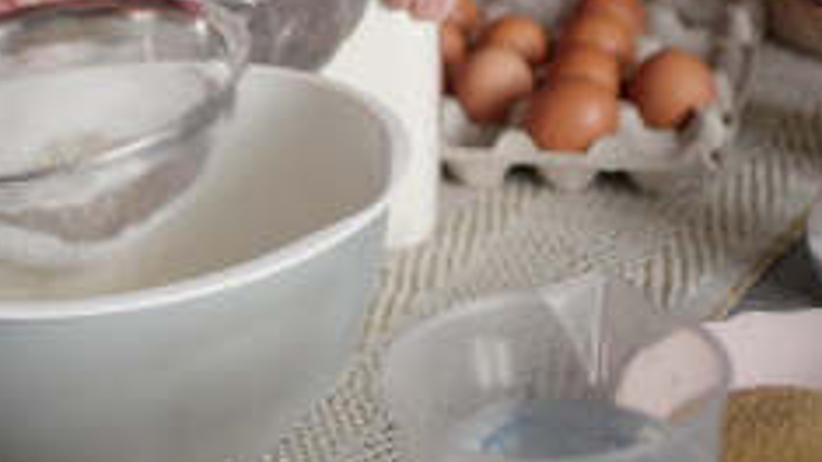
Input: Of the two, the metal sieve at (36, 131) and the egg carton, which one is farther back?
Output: I think the egg carton.
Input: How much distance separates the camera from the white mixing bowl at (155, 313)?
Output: Maybe 1.19 m.
